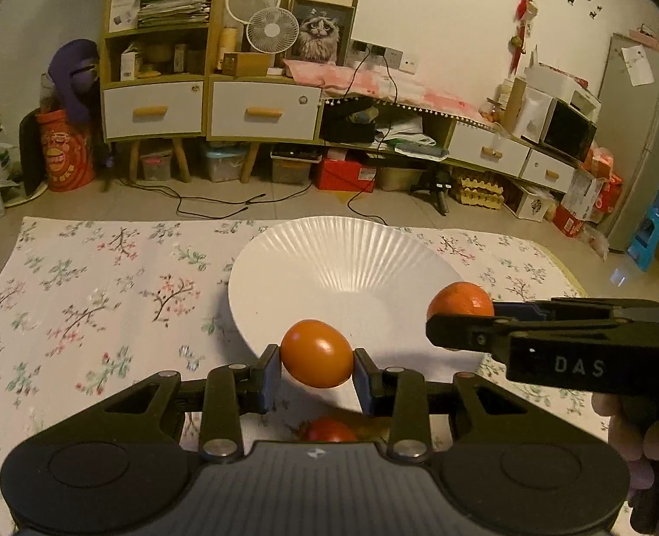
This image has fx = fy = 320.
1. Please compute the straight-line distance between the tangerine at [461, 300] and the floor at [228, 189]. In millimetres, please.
1055 millimetres
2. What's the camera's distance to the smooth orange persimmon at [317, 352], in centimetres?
13.9 centimetres
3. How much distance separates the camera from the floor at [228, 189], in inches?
42.7 inches
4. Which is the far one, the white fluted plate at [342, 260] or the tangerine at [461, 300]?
The white fluted plate
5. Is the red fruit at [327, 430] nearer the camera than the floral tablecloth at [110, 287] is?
Yes
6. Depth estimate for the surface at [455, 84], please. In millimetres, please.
1247 millimetres
